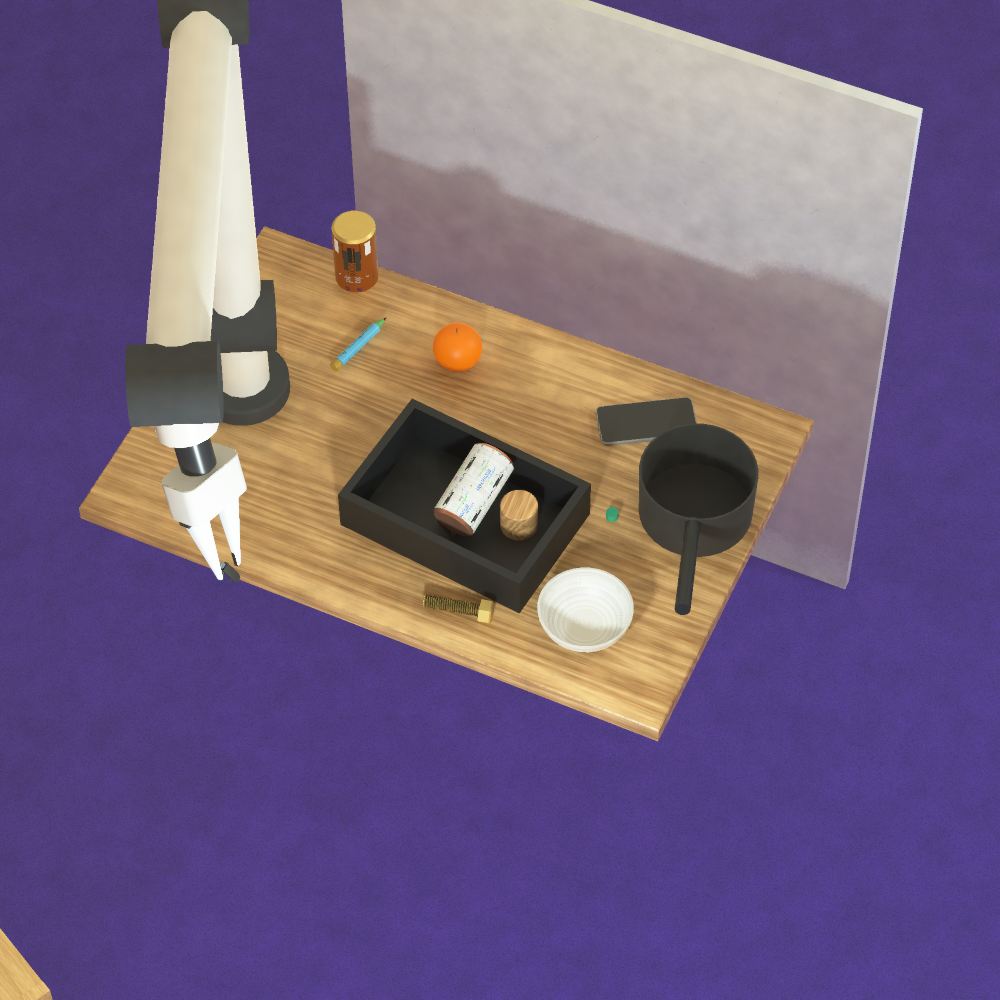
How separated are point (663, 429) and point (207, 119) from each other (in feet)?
3.051

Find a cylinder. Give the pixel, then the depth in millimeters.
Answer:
(519, 515), 4344 millimeters

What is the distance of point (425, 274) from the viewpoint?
204.58 inches

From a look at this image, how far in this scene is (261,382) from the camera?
4488 mm

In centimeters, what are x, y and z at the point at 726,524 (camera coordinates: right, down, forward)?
(32.0, 3.5, 431.4)

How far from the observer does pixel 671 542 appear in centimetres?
435.3

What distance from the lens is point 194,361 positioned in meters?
3.751

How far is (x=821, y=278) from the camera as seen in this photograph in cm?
475.3

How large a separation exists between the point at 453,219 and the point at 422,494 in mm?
765

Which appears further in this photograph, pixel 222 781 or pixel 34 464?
pixel 34 464

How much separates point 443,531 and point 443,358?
287 mm

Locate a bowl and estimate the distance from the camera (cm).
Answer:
[585, 609], 431.2 cm

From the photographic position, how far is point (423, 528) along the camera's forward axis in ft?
14.132

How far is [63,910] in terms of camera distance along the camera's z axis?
197.65 inches

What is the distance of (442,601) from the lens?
14.102ft

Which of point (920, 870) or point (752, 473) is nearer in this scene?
point (752, 473)

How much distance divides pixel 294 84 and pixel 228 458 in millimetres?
2343

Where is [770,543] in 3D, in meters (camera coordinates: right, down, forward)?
(0.475, 0.076, 5.369)

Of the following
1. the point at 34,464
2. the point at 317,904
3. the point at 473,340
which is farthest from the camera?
the point at 34,464
